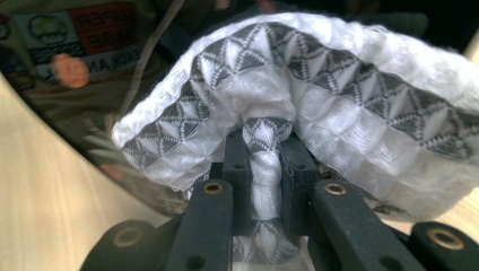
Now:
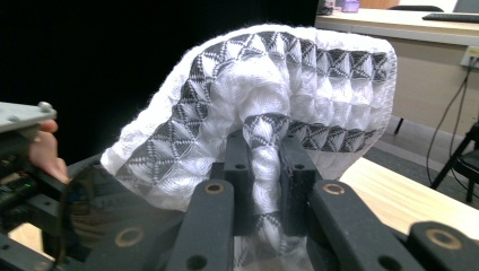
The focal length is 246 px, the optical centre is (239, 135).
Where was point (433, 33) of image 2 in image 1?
out of view
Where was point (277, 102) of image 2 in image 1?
moved
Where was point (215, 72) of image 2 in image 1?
moved
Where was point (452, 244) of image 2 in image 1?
on the gripper
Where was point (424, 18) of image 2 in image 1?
out of view
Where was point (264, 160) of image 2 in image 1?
moved
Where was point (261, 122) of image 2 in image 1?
moved
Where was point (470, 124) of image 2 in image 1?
out of view
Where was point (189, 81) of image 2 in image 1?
moved
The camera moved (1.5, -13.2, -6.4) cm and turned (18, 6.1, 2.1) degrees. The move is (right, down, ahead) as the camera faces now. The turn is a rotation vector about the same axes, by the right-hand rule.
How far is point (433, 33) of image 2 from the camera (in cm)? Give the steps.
Match in image 1: out of view, so can't triangulate
Depth by eye ≈ 118.0 cm
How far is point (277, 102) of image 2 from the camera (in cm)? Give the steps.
Match in image 1: it moved, so can't triangulate
Depth by eye ≈ 8.6 cm
